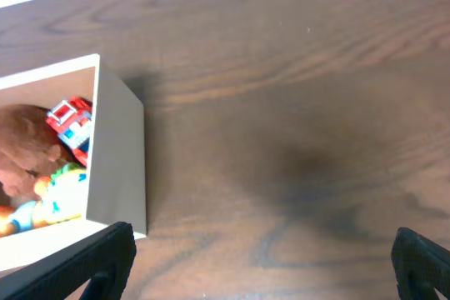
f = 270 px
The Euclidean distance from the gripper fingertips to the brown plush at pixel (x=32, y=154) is 32cm.
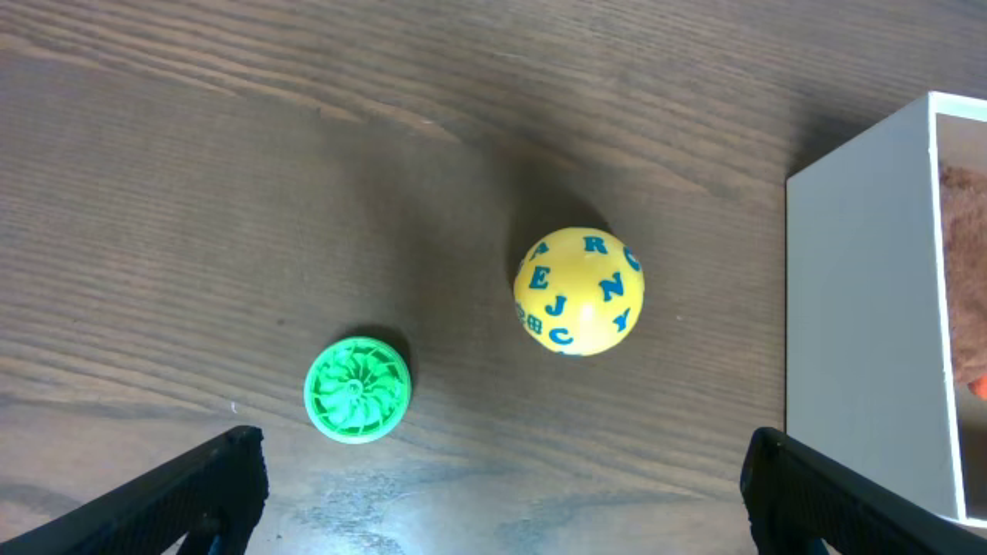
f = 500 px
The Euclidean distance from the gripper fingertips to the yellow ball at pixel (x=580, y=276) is 14cm.
